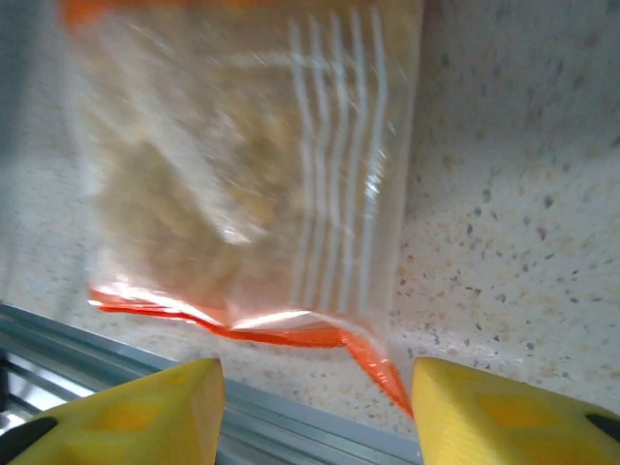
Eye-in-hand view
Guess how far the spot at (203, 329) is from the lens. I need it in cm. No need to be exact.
20 cm
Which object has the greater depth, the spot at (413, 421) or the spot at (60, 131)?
the spot at (60, 131)
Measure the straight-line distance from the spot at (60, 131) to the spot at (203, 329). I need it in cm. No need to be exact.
17 cm
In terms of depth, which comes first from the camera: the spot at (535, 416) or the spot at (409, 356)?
the spot at (535, 416)
